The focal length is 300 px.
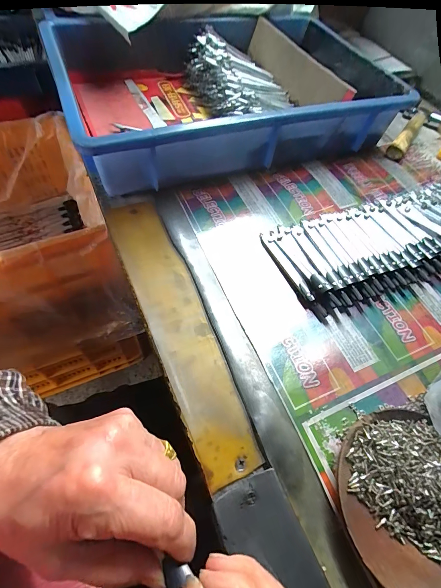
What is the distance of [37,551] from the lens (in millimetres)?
136

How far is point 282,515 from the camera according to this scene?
194 mm

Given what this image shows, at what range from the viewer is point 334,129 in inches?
14.89

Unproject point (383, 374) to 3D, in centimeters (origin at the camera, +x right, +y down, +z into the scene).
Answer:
(14.5, 7.2, 26.5)

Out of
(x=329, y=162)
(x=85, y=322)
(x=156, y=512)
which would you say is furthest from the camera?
(x=85, y=322)

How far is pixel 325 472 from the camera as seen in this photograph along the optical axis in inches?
8.52

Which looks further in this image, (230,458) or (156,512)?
(230,458)

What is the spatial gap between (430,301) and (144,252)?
0.301 metres

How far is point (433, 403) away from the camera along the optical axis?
21.9 centimetres

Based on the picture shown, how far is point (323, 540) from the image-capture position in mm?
198

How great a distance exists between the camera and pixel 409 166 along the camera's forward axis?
1.418ft

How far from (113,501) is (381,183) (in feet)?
1.485

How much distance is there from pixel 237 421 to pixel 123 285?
16.95 inches

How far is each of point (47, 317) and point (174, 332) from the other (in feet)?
1.382

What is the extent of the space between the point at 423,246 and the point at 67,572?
1.285 ft

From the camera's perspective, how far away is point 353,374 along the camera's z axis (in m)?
0.263

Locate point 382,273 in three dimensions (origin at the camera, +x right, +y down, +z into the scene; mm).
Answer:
(163, -21, 300)

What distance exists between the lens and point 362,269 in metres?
0.300

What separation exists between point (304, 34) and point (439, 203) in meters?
0.372

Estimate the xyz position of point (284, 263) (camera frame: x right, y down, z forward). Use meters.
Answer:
(0.069, -0.032, 0.317)

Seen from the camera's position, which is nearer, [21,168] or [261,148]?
[261,148]

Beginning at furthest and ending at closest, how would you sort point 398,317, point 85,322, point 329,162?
point 85,322
point 329,162
point 398,317

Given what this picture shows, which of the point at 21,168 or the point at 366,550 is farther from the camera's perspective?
the point at 21,168
